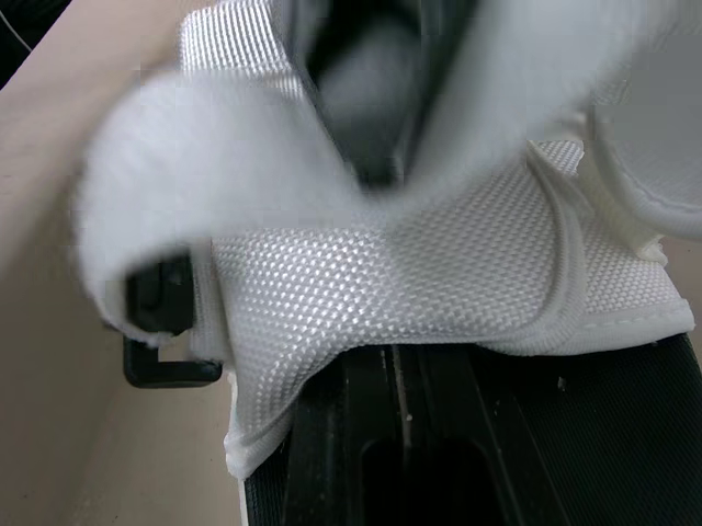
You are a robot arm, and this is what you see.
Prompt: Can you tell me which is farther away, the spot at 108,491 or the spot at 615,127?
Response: The spot at 108,491

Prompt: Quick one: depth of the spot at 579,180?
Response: Roughly 8.6 cm

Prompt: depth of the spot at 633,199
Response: Roughly 8.1 cm

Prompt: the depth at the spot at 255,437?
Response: Roughly 7.2 cm

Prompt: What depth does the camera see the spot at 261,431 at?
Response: Roughly 7.1 cm

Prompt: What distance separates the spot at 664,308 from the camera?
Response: Roughly 8.8 cm

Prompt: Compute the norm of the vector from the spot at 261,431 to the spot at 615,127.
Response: Roughly 8.0 cm

